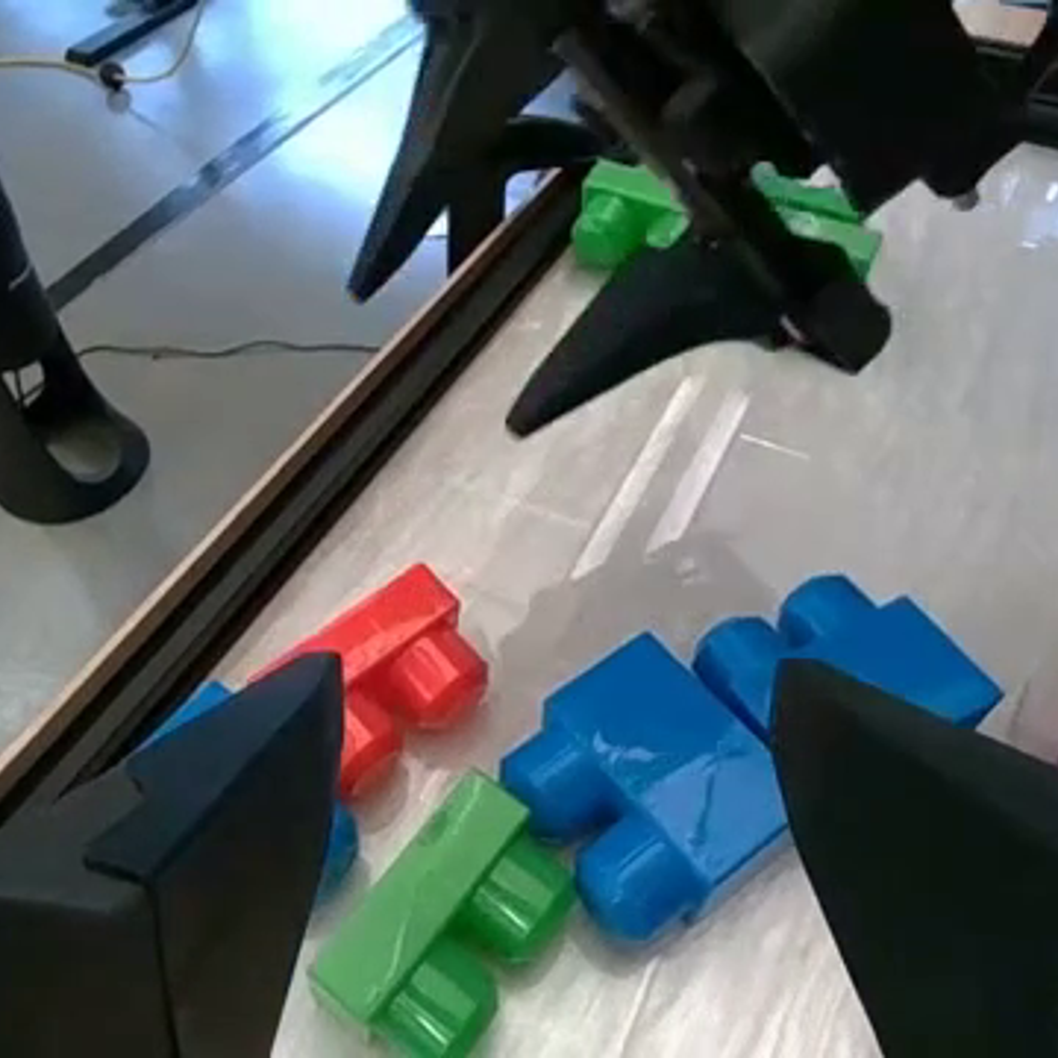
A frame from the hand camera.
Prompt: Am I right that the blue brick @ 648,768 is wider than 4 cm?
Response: Yes.

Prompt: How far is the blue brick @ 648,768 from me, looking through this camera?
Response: Approx. 24.1 cm.

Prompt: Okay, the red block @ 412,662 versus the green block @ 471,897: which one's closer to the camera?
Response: The green block.

